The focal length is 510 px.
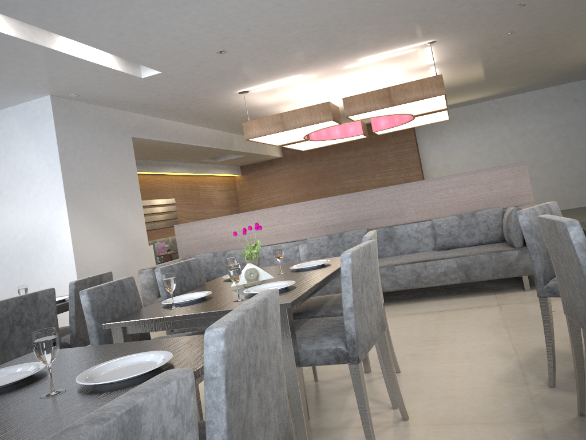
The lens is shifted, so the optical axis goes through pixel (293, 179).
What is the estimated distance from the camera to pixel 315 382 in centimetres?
274

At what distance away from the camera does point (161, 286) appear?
2662mm

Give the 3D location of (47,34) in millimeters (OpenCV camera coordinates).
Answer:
(-1909, -1133, 3928)

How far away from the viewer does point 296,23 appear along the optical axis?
432cm

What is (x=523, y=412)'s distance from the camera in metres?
1.99

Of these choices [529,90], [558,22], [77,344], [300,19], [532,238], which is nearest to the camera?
[532,238]

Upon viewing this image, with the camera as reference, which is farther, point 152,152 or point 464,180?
point 152,152

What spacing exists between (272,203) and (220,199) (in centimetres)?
128

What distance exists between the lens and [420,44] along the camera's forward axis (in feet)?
18.5

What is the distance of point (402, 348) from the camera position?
307cm

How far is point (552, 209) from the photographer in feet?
7.87

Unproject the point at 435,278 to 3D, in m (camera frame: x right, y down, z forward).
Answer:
(1.16, 0.80, 4.12)

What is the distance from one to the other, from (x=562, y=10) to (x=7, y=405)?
588 cm

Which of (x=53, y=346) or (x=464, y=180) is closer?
(x=53, y=346)

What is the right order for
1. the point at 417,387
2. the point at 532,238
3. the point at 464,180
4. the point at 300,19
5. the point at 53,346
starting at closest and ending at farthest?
the point at 53,346 → the point at 532,238 → the point at 417,387 → the point at 300,19 → the point at 464,180

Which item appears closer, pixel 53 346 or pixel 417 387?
pixel 53 346

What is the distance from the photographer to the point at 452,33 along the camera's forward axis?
541cm

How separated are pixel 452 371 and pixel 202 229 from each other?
3.67m

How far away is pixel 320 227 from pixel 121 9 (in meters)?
2.85

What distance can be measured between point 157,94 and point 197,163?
4.29 metres

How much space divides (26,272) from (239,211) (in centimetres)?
690

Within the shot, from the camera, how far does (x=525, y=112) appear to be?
1049 cm

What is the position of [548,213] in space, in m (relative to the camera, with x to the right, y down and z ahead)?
(1.19, 0.16, 2.36)
